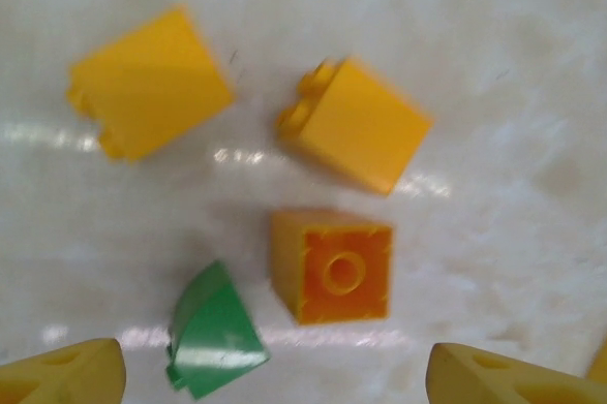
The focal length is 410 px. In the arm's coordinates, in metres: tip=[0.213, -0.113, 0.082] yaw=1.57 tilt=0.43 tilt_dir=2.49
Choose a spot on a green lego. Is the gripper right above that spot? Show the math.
Green lego: pixel (212, 332)
Spot straight below the gripper: (239, 298)
Offset right in the picture ≈ -0.009 m
Offset up in the picture ≈ -0.011 m
Picture right, in the arm's axes = (cos(yaw), sin(yaw)) = (cos(1.57), sin(1.57)) = (0.001, 1.000)
Picture up, in the arm's axes = (-sin(yaw), cos(yaw)) = (-1.000, 0.001)
Move = offset right × picture right + offset up × picture up = -0.009 × (0.001, 1.000) + (-0.011) × (-1.000, 0.001) = (0.011, -0.009) m
Target = tip + move = (0.213, -0.113) + (0.011, -0.009) = (0.224, -0.122) m
Length of the move = √(0.011² + (-0.009)²) = 0.014 m
Lined up (within 0.02 m)? 0.014 < 0.02, so yes
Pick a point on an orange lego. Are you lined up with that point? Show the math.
Orange lego: pixel (333, 267)
Spot straight below the gripper: (239, 298)
Offset right in the picture ≈ 0.030 m
Offset up in the picture ≈ 0.012 m
Picture right, in the arm's axes = (cos(yaw), sin(yaw)) = (cos(1.57), sin(1.57)) = (0.001, 1.000)
Picture up, in the arm's axes = (-sin(yaw), cos(yaw)) = (-1.000, 0.001)
Move = offset right × picture right + offset up × picture up = 0.030 × (0.001, 1.000) + 0.012 × (-1.000, 0.001) = (-0.012, 0.030) m
Target = tip + move = (0.213, -0.113) + (-0.012, 0.030) = (0.201, -0.083) m
Length of the move = √((-0.012)² + 0.030²) = 0.032 m
Lined up (within 0.02 m)? 0.032 ≥ 0.02, so no
